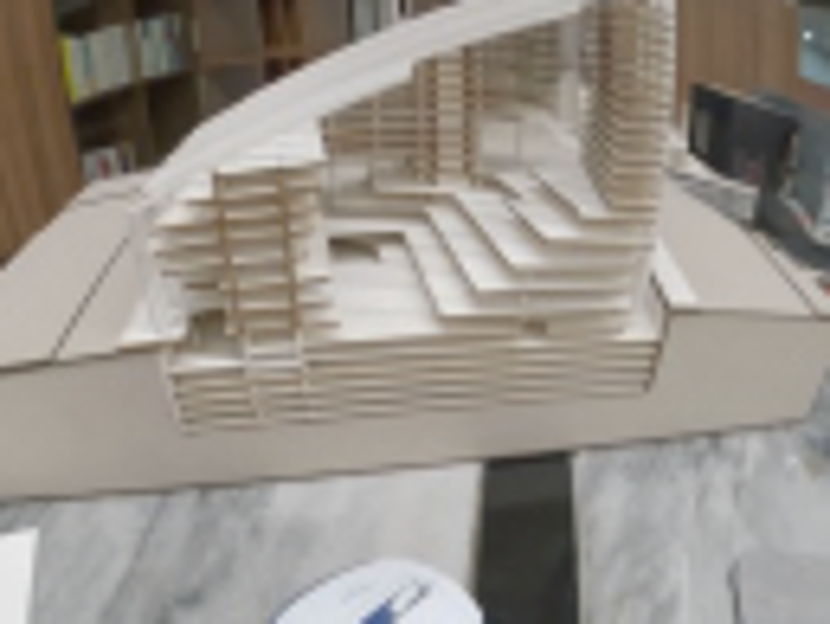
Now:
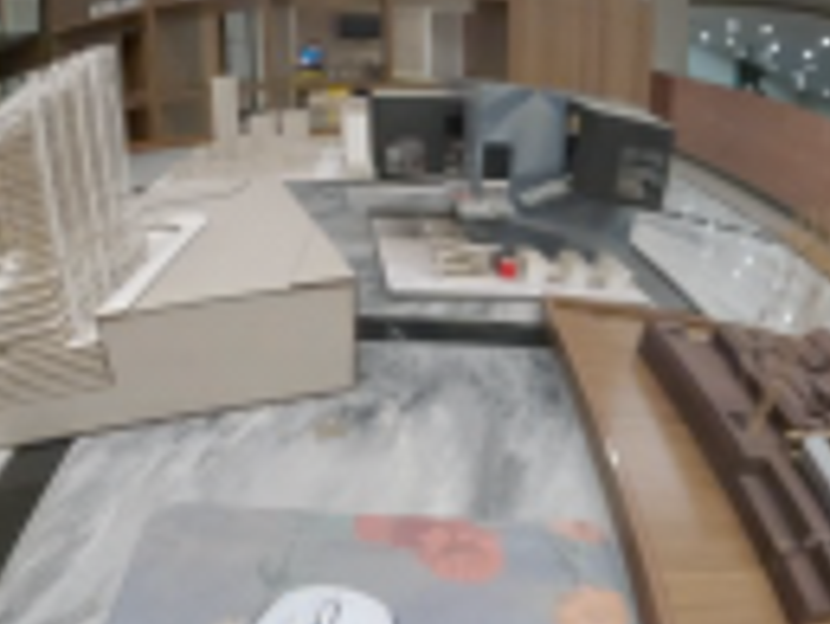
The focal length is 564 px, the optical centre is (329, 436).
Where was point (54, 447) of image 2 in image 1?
[545, 464]
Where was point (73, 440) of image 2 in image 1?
[571, 457]
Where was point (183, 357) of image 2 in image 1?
[721, 370]
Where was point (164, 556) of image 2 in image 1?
[766, 620]
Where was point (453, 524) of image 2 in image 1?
out of view
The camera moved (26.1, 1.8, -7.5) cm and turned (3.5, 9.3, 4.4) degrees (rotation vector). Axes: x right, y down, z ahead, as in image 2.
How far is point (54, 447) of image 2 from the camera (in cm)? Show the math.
In image 1: (545, 464)
Lens distortion: too large to triangulate
Depth ≈ 36.6 cm
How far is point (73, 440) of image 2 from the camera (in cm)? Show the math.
In image 1: (571, 457)
Lens distortion: too large to triangulate
Depth ≈ 37.1 cm
